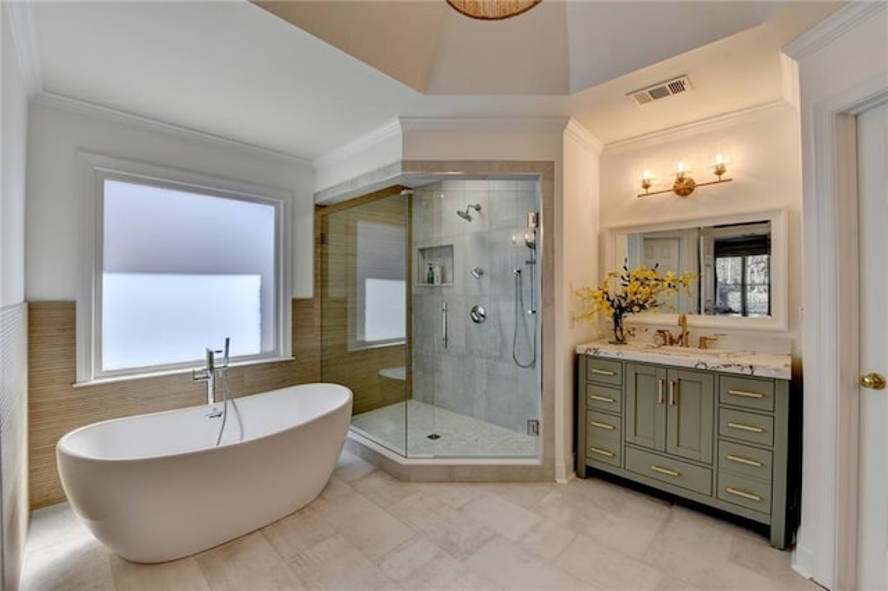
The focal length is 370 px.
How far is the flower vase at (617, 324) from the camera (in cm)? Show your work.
Edge pixels: (618, 309), (618, 344)
Real size ≈ 26.6 cm
Apparent size = 344 - 309 = 35 px
Depth = focal length · real size / apparent size = 370 · 26.6 / 35 = 281.2 cm
